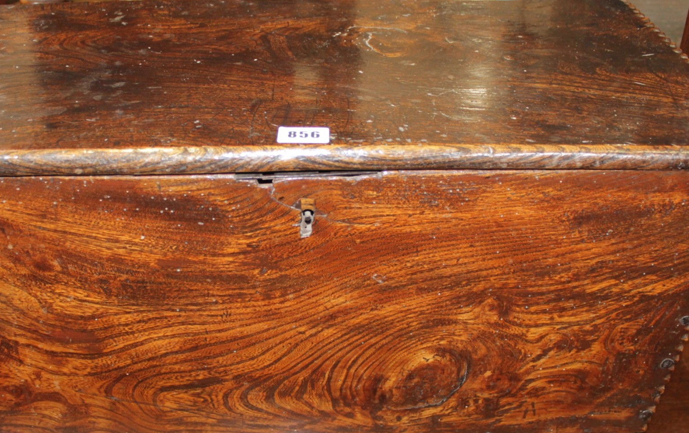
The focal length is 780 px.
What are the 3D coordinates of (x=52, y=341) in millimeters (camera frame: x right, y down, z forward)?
(-400, 170, 1041)

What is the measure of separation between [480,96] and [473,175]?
169 millimetres

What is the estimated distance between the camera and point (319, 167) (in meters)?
0.92

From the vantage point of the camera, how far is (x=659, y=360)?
1.13 meters

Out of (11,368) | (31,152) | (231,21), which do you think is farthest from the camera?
(231,21)

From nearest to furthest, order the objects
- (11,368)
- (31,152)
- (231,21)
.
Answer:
(31,152) < (11,368) < (231,21)

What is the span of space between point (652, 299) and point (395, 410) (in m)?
0.39

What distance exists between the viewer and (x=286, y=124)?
3.19 feet

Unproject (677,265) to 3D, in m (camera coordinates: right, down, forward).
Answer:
(0.43, 0.06, 1.04)

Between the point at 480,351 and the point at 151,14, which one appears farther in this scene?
the point at 151,14

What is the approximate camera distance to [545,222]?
0.99m

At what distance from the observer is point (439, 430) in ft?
3.87

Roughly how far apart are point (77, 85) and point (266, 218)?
1.14 feet

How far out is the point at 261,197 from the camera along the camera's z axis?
3.10 feet

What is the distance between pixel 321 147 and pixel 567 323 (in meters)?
0.44

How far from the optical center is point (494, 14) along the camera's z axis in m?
1.34

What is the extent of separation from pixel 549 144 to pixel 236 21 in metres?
0.61

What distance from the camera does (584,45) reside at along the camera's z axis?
4.05ft

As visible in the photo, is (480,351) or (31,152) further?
(480,351)

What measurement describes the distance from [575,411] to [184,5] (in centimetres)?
92

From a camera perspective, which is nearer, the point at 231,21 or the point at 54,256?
the point at 54,256

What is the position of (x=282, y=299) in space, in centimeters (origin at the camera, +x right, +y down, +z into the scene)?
(-8, 11, 103)

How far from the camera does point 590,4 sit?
4.54ft
